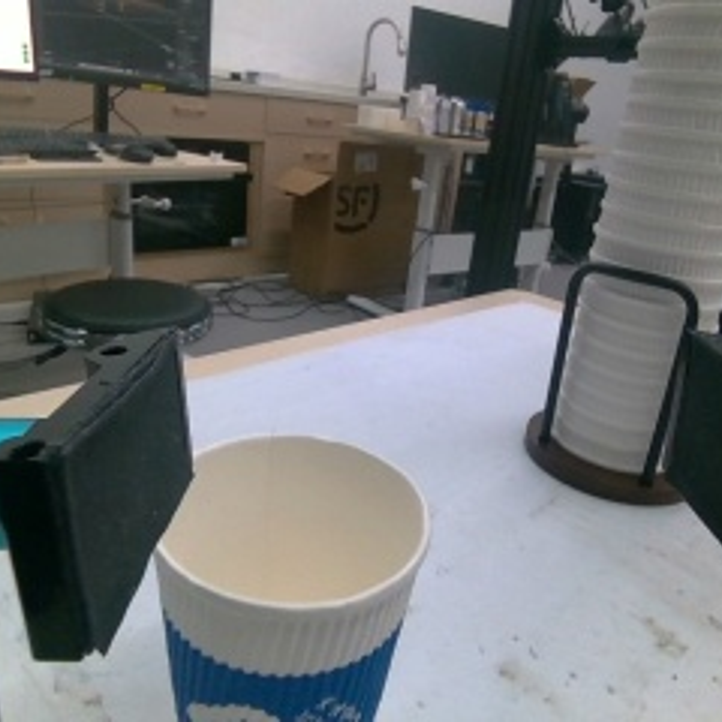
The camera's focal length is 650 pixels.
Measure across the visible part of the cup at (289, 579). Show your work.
Physical size ≈ 5.9 cm
Edges: (160, 579), (413, 579)
Size in pixels = 413 − 160 = 253 px
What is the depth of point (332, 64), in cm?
338.7
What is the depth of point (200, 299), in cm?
132.1
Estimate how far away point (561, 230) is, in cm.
411.9
